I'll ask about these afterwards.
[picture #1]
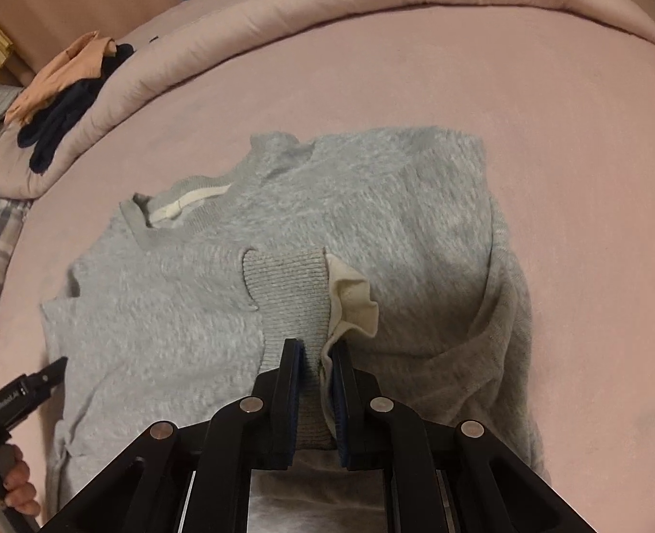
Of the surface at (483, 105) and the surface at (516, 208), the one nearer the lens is the surface at (516, 208).
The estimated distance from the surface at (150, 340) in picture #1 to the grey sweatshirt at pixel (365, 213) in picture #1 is 0.14 m.
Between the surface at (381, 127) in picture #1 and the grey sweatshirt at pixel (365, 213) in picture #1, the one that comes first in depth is the grey sweatshirt at pixel (365, 213) in picture #1.
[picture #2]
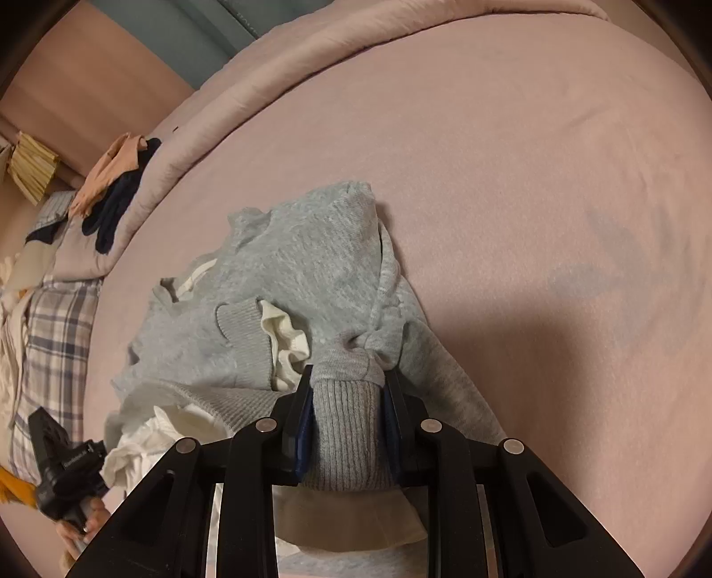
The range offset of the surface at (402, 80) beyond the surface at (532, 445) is 0.14 m.
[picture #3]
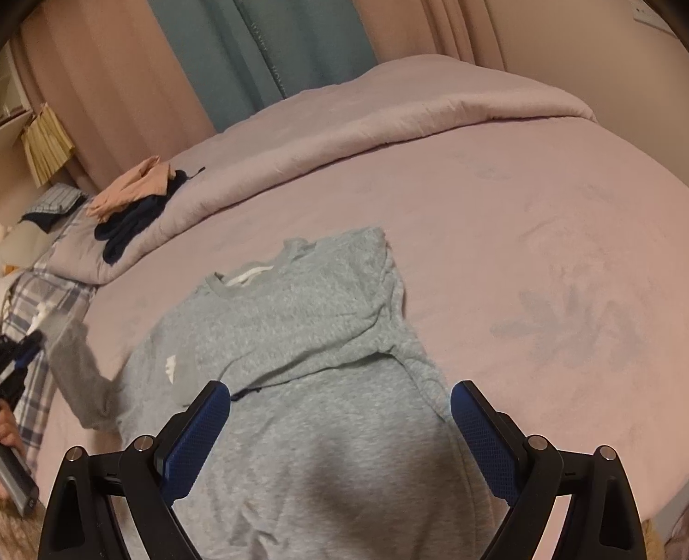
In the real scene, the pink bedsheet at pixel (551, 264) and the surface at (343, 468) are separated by 0.28 m, point to point.
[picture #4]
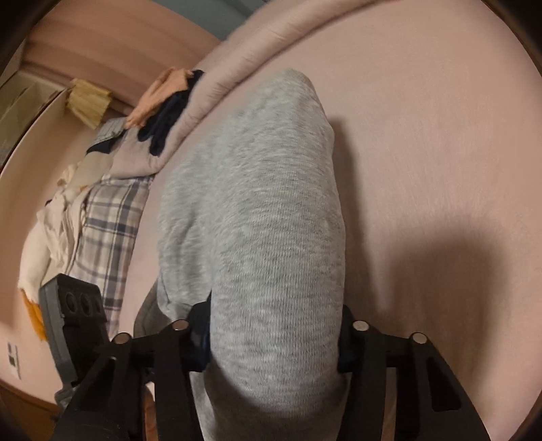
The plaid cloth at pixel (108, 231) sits 0.63 m from the camera.
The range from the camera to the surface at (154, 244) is 0.46 m.
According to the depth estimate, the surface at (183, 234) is 0.16 m from the camera.
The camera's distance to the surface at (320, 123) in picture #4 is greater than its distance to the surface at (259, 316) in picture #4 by 0.05 m.
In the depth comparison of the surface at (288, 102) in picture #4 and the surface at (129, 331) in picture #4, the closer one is the surface at (288, 102) in picture #4.
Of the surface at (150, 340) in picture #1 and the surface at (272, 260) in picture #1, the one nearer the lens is the surface at (272, 260) in picture #1.
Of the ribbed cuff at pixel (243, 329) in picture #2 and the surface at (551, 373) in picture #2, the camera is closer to the surface at (551, 373) in picture #2.
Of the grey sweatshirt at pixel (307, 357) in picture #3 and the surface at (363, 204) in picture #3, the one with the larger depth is the surface at (363, 204) in picture #3.
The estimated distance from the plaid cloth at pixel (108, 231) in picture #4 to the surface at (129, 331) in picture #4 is 0.40 m.
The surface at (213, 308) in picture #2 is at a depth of 0.17 m.
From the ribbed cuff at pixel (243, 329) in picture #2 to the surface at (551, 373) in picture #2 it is 0.17 m.
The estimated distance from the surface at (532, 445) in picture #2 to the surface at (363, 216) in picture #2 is 0.14 m.
